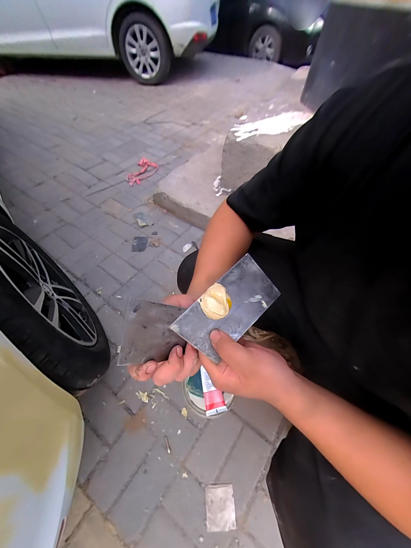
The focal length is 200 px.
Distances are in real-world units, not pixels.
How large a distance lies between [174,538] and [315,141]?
0.890 m

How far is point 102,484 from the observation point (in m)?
0.544

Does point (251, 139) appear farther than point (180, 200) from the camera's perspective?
No

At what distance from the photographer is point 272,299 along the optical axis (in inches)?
10.65

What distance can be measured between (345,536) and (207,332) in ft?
1.012

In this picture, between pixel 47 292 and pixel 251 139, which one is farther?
pixel 251 139

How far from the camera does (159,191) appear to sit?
1.122 metres

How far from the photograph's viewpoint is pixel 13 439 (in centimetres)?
21.0

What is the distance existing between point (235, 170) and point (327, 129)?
847 millimetres

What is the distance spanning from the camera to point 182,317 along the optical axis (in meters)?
0.235

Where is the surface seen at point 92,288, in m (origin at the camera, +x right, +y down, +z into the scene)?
(-0.501, 0.063, 0.868)

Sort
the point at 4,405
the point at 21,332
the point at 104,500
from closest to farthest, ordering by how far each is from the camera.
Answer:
the point at 4,405, the point at 21,332, the point at 104,500

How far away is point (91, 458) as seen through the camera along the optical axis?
576 mm

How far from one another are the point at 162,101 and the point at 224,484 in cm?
288.9

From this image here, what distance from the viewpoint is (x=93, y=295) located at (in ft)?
2.788

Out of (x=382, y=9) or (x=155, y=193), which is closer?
(x=382, y=9)

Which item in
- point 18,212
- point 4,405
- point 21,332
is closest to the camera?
point 4,405

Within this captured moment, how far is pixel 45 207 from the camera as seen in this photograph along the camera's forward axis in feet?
3.903

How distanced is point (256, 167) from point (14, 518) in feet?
3.635

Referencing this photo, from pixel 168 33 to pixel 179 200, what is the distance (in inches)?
64.13

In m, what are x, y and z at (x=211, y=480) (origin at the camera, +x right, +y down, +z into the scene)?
(0.016, 0.587, 0.556)

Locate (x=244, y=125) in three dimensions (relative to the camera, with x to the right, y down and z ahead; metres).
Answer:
(0.178, -0.677, 0.892)

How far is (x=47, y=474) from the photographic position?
0.246m
